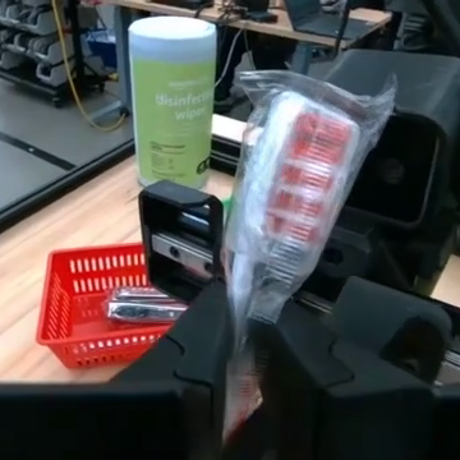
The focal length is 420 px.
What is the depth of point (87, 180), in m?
0.61
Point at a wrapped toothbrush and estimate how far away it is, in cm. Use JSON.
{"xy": [283, 192], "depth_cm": 9.2}
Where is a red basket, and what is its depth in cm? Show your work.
Position in the image: (97, 300)
Opposite edges: (98, 245), (110, 364)
Apparent size = sqrt((110 - 98)**2 + (364 - 245)**2) = 120 px
True size ~ 11.5 cm
Distance = focal length * true size / apparent size = 420 * 11.5 / 120 = 40.2 cm
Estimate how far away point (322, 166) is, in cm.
9.1
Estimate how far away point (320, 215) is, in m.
0.09
